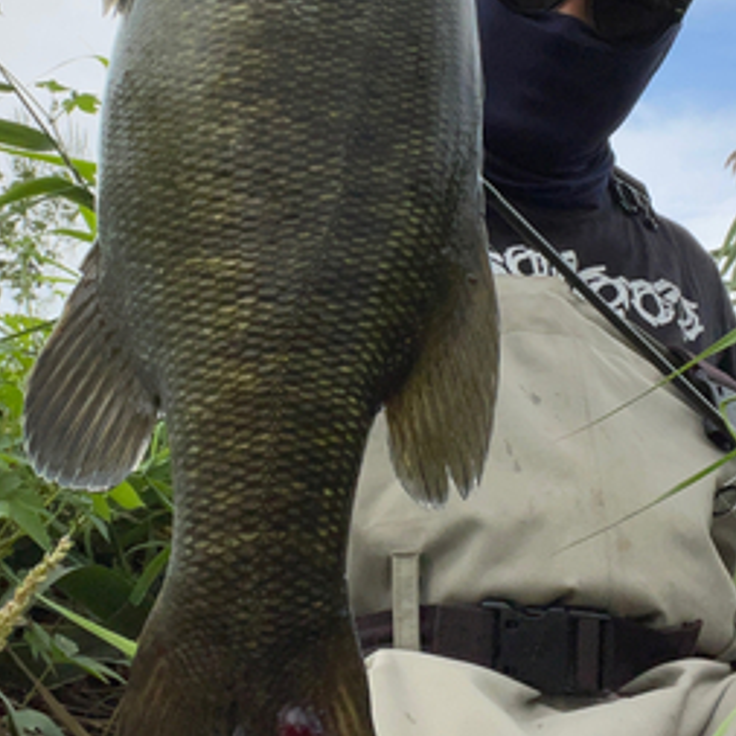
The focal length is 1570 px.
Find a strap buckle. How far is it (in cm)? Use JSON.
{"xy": [554, 647], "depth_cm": 94.6}
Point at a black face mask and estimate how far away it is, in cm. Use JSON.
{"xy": [554, 100], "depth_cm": 118.5}
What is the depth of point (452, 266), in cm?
71.0
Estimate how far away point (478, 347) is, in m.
0.71
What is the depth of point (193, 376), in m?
0.69
